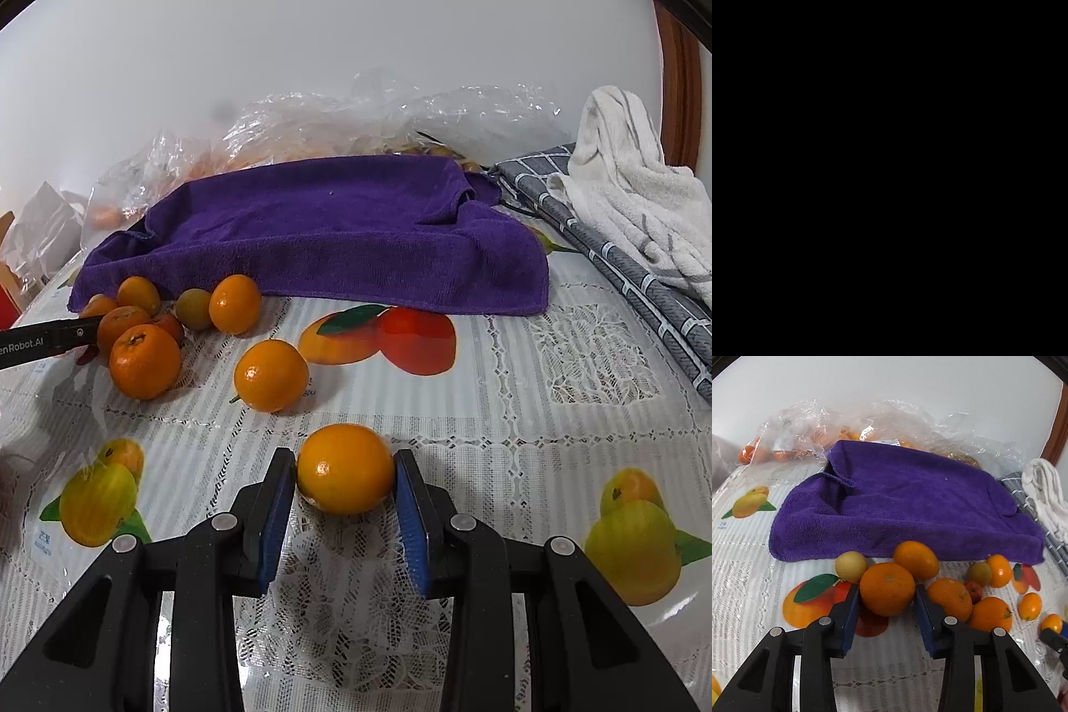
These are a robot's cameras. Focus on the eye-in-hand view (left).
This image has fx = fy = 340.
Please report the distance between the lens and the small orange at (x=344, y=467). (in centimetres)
10.0 cm
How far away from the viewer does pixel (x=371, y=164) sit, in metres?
0.325 m
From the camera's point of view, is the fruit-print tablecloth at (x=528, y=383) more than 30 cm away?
No
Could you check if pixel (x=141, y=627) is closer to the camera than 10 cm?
Yes
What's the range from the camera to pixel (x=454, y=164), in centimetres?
29.0 cm
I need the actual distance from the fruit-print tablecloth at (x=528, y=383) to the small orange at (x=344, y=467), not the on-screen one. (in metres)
0.103 m
